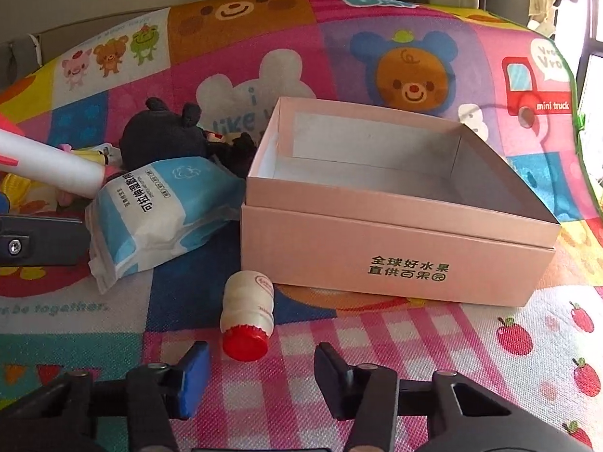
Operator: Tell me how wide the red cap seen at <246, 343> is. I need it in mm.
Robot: 21mm
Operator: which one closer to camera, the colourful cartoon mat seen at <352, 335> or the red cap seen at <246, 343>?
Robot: The red cap
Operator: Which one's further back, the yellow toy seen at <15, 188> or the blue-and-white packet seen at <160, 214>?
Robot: The yellow toy
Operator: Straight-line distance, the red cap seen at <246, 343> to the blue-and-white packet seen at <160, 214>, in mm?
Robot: 95mm
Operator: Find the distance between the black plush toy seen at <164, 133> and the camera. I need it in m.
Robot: 0.263m
